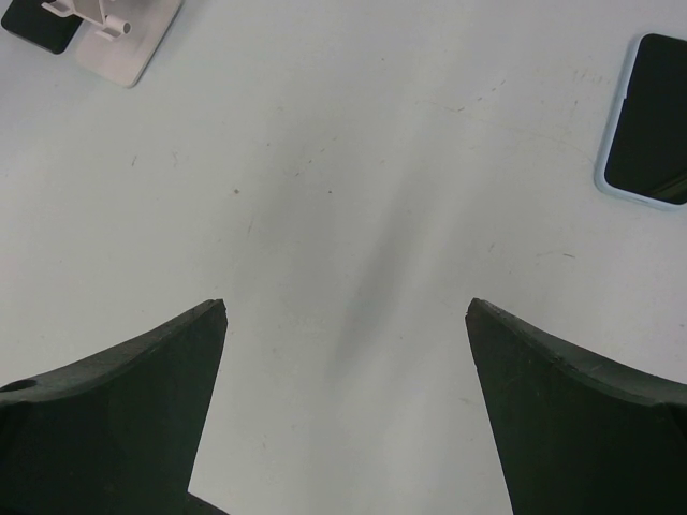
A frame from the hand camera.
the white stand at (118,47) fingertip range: 405 millimetres
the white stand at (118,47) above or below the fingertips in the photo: Above
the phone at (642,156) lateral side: Right
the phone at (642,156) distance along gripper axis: 203 millimetres
